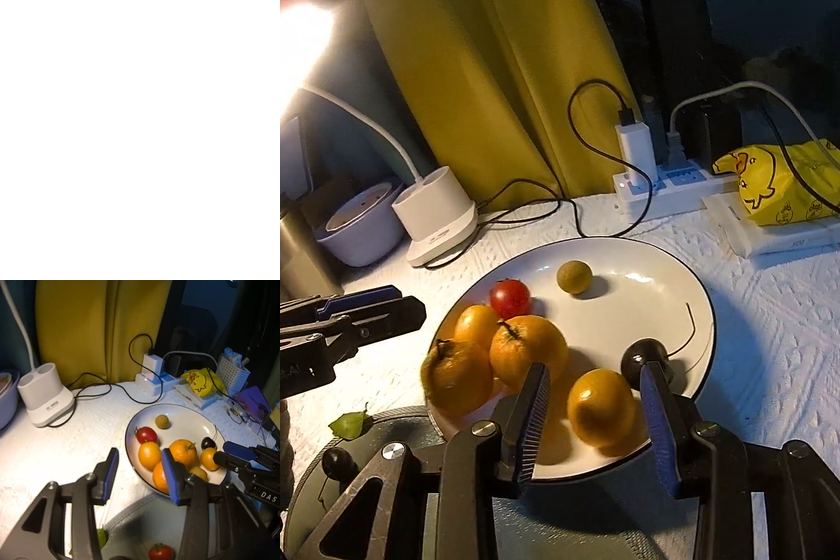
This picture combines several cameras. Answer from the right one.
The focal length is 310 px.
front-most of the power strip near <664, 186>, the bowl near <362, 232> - The power strip.
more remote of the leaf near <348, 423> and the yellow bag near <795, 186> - The leaf.
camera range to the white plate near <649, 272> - 20.1 cm.
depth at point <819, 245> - 17.9 cm.
